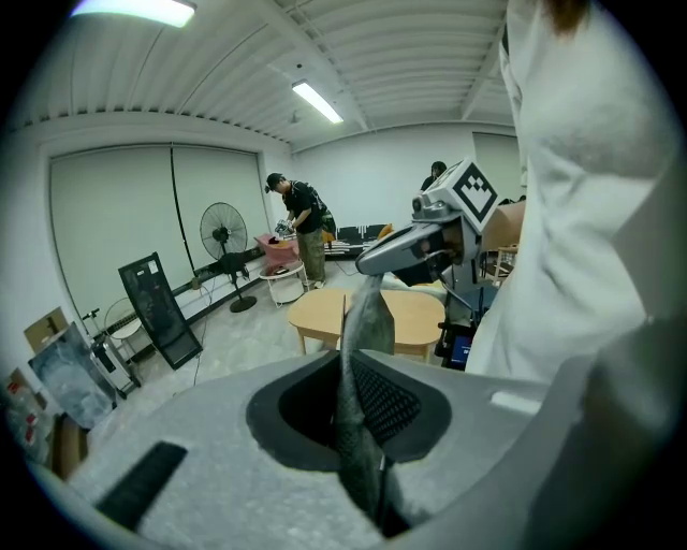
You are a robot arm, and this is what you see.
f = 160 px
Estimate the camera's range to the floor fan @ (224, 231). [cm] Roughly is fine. 181 centimetres
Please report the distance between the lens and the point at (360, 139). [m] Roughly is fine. 2.98 metres
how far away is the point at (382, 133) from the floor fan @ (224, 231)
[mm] 3510 millimetres
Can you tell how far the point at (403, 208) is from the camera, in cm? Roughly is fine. 324 centimetres
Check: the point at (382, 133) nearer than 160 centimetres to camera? no
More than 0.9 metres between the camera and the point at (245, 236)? yes
